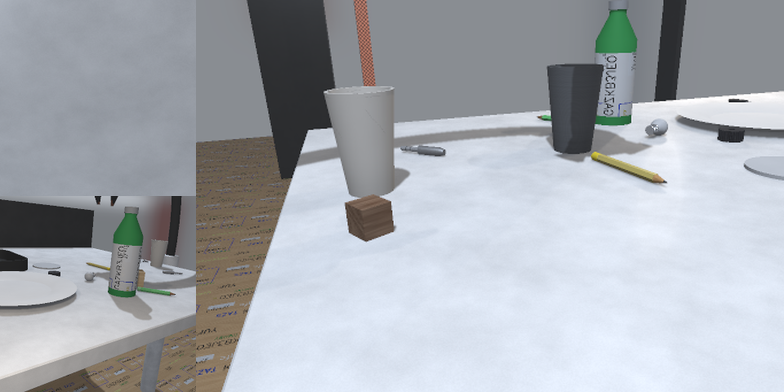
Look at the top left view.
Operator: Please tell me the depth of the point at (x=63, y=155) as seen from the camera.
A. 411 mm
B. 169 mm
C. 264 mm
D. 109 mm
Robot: A
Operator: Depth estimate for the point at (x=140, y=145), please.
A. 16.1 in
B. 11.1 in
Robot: A
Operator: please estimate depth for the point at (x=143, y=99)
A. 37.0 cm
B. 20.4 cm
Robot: A
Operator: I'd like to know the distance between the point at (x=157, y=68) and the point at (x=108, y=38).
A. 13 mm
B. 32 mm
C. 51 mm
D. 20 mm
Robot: C
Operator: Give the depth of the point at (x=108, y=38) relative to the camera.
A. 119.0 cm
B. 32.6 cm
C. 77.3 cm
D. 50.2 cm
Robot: B
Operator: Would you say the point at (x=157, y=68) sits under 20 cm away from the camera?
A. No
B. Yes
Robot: A
